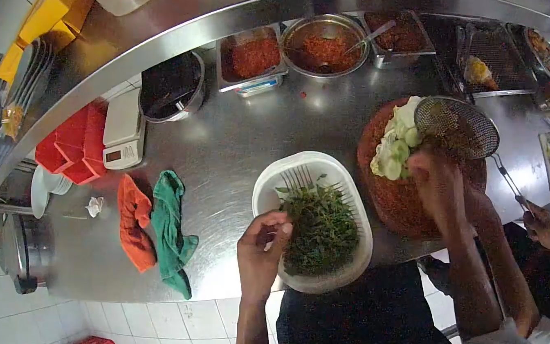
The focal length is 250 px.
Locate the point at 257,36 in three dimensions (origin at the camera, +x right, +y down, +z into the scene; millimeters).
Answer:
(-57, -333, 558)

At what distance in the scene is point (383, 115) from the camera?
20.77 inches

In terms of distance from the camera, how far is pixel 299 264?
1.523 ft

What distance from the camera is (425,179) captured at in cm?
34.3

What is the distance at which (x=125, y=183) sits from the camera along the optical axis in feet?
2.01

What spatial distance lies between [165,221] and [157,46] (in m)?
0.50

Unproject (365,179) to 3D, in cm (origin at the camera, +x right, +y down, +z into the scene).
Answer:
(18.2, 1.5, 48.9)

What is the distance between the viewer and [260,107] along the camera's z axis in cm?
61.1

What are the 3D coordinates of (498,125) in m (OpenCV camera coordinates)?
(0.724, -0.174, 0.574)

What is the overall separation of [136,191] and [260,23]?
1.713ft

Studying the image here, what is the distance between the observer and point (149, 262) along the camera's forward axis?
57.9cm

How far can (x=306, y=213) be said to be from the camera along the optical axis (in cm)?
51.4

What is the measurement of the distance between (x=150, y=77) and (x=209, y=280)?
52.8 centimetres

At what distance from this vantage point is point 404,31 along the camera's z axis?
0.52 metres

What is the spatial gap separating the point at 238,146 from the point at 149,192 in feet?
0.88

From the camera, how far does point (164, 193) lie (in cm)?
59.2
